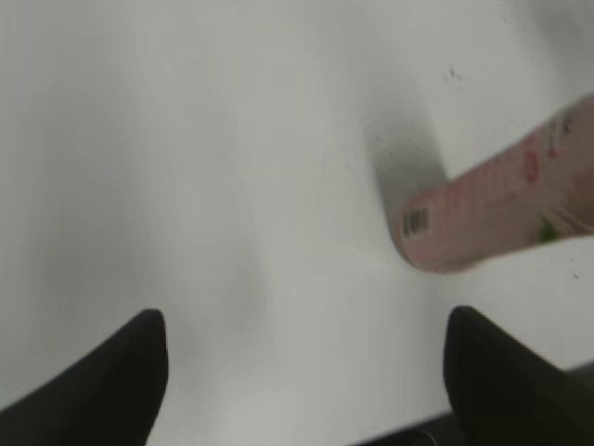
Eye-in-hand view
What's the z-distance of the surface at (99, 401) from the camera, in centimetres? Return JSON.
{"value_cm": 8.3}
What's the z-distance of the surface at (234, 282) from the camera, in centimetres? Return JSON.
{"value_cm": 30.1}
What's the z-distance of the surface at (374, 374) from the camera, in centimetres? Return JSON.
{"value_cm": 30.7}
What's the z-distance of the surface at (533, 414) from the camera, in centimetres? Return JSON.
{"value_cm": 8.1}
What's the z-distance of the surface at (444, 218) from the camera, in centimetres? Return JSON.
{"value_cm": 28.1}
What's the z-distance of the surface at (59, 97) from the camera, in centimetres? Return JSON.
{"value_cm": 31.3}
